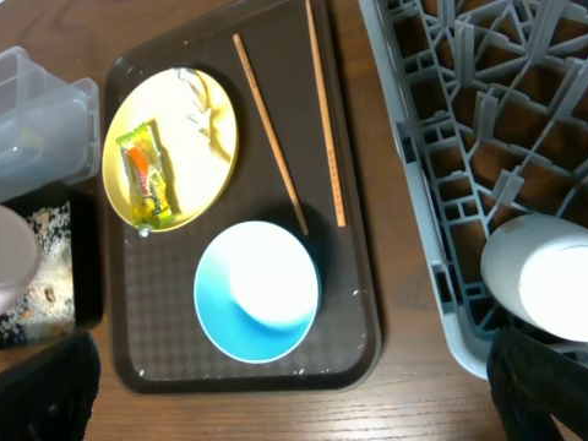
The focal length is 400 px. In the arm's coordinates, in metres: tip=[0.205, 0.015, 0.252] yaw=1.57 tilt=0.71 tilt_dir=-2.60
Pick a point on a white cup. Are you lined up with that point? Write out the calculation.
White cup: pixel (562, 276)
Spot straight below the gripper: (413, 308)
Error right in the picture ≈ 0.088 m
Error up in the picture ≈ 0.024 m
Picture right, in the arm's axes = (cos(yaw), sin(yaw)) = (cos(1.57), sin(1.57)) = (0.001, 1.000)
Picture up, in the arm's axes = (-sin(yaw), cos(yaw)) = (-1.000, 0.001)
Move = error right × picture right + error up × picture up = 0.088 × (0.001, 1.000) + 0.024 × (-1.000, 0.001) = (-0.024, 0.088) m
Goal = tip + move = (0.205, 0.015) + (-0.024, 0.088) = (0.181, 0.103) m
Distance to move = √((-0.024)² + 0.088²) = 0.091 m
Lined up (within 0.02 m)? 0.091 ≥ 0.02, so no
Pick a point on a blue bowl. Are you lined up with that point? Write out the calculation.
Blue bowl: pixel (255, 319)
Spot straight below the gripper: (413, 308)
Error right in the picture ≈ -0.145 m
Error up in the picture ≈ -0.013 m
Picture right, in the arm's axes = (cos(yaw), sin(yaw)) = (cos(1.57), sin(1.57)) = (0.001, 1.000)
Picture up, in the arm's axes = (-sin(yaw), cos(yaw)) = (-1.000, 0.001)
Move = error right × picture right + error up × picture up = -0.145 × (0.001, 1.000) + (-0.013) × (-1.000, 0.001) = (0.013, -0.145) m
Goal = tip + move = (0.205, 0.015) + (0.013, -0.145) = (0.218, -0.130) m
Distance to move = √(0.013² + (-0.145)²) = 0.146 m
Lined up (within 0.02 m)? 0.146 ≥ 0.02, so no
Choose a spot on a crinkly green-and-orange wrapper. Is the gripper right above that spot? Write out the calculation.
Crinkly green-and-orange wrapper: pixel (151, 213)
Spot straight below the gripper: (413, 308)
Error right in the picture ≈ -0.268 m
Error up in the picture ≈ 0.095 m
Picture right, in the arm's axes = (cos(yaw), sin(yaw)) = (cos(1.57), sin(1.57)) = (0.001, 1.000)
Picture up, in the arm's axes = (-sin(yaw), cos(yaw)) = (-1.000, 0.001)
Move = error right × picture right + error up × picture up = -0.268 × (0.001, 1.000) + 0.095 × (-1.000, 0.001) = (-0.095, -0.268) m
Goal = tip + move = (0.205, 0.015) + (-0.095, -0.268) = (0.110, -0.253) m
Distance to move = √((-0.095)² + (-0.268)²) = 0.284 m
Lined up (within 0.02 m)? 0.284 ≥ 0.02, so no
